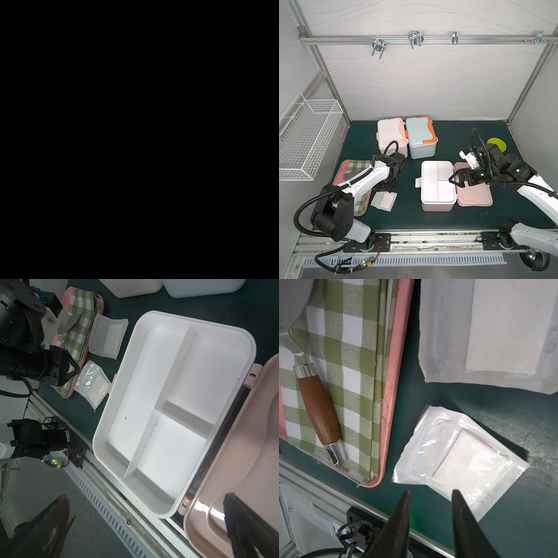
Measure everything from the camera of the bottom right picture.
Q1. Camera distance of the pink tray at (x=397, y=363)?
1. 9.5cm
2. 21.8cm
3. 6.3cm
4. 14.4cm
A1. 4

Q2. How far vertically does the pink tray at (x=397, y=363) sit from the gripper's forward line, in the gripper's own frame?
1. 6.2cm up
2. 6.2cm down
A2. 1

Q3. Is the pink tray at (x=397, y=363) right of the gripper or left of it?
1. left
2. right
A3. 1

